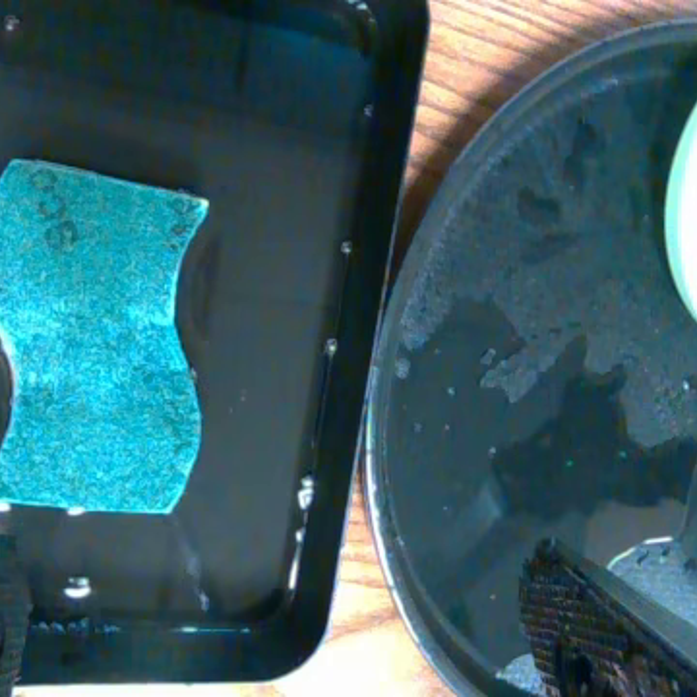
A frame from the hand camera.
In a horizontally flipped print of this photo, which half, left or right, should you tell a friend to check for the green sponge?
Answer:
right
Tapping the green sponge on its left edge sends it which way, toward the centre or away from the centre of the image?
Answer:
toward the centre
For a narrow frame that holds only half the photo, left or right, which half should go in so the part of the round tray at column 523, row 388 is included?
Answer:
right
